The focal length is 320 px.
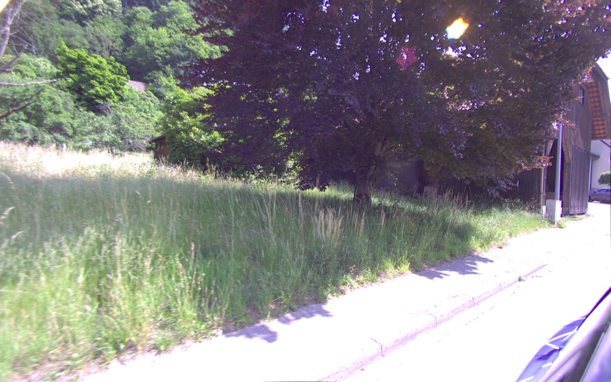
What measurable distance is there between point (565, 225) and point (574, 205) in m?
5.28

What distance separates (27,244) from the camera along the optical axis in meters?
3.45

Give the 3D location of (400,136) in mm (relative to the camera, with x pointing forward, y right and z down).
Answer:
(7783, 2450, -1202)

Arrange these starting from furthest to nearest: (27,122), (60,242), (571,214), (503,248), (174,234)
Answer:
(27,122)
(571,214)
(503,248)
(174,234)
(60,242)

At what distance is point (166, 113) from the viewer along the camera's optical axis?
643 inches

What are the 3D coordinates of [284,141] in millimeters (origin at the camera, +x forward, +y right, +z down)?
(5713, -310, -800)

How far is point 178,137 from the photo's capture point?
14766 millimetres

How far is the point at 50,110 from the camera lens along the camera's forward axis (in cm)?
2604

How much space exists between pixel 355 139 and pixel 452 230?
307 cm

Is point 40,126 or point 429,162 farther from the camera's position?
point 40,126

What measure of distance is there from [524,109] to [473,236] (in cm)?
282

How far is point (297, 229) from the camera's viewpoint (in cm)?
572

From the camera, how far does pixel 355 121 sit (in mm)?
8793

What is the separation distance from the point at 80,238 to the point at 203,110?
4.43m

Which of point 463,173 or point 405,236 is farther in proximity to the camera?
point 463,173

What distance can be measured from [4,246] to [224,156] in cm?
394

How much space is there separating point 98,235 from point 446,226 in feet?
22.7

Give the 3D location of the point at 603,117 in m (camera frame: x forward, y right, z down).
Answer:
(18.35, 17.56, -3.92)

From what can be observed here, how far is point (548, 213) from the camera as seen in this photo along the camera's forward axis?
39.9ft

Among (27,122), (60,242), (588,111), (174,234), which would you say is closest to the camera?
(60,242)

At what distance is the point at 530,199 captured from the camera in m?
13.7

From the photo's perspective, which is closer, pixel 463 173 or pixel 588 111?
pixel 463 173

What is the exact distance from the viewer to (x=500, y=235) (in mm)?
7978
